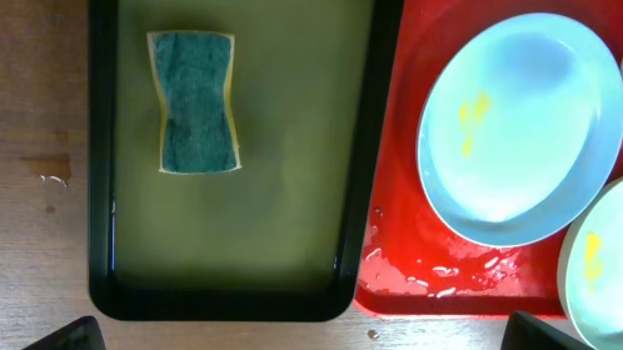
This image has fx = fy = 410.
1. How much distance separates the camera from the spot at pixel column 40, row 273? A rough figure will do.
About 29 cm.
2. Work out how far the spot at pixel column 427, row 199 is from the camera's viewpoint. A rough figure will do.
About 34 cm.
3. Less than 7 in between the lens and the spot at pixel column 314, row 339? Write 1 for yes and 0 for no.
0
